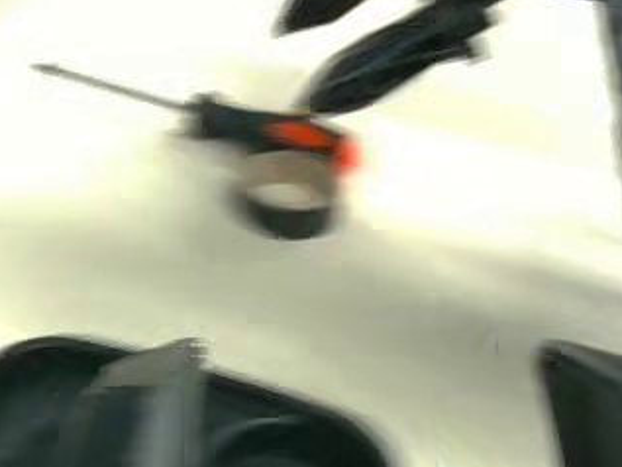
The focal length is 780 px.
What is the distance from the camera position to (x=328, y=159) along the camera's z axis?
0.39m

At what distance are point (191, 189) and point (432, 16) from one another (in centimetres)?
13.0

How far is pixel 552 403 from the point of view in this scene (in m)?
0.10

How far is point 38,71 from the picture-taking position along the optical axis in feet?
1.40

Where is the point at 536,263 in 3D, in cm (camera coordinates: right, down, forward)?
(10.4, 1.4, 36.0)

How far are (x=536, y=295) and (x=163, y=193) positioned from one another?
0.566 ft

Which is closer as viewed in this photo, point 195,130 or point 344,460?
point 344,460

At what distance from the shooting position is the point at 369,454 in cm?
23.6

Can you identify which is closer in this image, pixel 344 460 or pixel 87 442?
pixel 87 442

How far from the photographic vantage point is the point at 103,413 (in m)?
0.07

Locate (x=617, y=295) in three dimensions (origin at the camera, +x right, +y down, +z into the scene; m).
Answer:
(0.140, 0.028, 0.353)

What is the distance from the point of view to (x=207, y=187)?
0.36m

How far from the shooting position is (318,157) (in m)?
0.39

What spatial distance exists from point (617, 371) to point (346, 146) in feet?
1.05

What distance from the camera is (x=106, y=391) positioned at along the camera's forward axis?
0.08 m

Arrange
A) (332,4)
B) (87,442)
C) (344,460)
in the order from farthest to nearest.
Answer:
(332,4) → (344,460) → (87,442)

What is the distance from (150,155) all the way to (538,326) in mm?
196

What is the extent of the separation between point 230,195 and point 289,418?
14.7cm

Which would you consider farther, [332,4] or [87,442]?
[332,4]

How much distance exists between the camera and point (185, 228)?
1.104 feet

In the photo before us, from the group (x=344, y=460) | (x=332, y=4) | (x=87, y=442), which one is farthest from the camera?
(x=332, y=4)

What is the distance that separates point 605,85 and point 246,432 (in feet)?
1.37

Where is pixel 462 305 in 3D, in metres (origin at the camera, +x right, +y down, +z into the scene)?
(0.064, 0.031, 0.327)
